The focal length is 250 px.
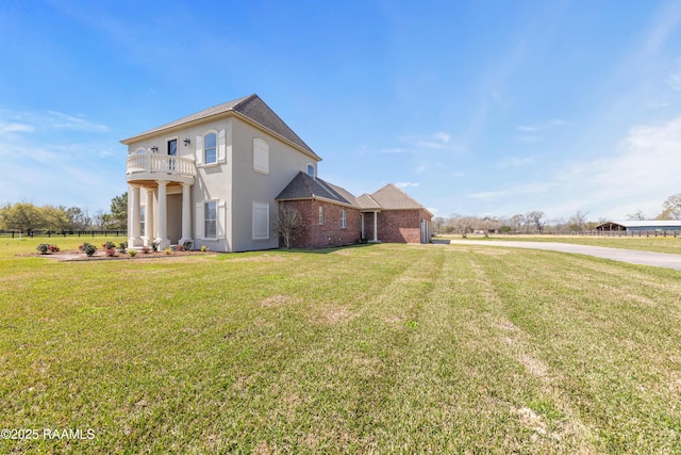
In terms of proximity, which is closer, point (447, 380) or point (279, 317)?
point (447, 380)

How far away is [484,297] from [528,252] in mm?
12171

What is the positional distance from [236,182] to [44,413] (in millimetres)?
11582

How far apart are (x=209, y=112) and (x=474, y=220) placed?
5116cm

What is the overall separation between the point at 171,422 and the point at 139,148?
1869 centimetres

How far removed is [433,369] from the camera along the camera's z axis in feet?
8.54

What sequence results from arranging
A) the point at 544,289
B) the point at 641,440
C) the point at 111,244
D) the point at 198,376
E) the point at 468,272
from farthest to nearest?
the point at 111,244 > the point at 468,272 > the point at 544,289 > the point at 198,376 > the point at 641,440

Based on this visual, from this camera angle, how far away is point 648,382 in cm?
243

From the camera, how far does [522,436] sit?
1.78m

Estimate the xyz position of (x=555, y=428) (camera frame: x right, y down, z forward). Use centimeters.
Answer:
(159, 148, 183)

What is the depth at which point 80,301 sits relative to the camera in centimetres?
448

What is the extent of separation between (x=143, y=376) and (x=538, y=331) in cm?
490

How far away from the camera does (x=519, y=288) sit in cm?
598

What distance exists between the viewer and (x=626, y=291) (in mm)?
5738

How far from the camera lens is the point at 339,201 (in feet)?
58.0

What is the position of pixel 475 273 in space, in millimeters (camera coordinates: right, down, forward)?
(4210, 1431, 7773)

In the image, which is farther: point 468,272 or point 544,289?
point 468,272

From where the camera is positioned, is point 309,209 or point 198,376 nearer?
point 198,376

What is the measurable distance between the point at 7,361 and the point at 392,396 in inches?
154

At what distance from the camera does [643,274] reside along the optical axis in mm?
7812

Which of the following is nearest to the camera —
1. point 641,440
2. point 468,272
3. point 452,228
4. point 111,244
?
point 641,440

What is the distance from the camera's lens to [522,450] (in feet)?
5.47

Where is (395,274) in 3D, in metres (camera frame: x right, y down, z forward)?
(1.64, 1.40, 7.45)
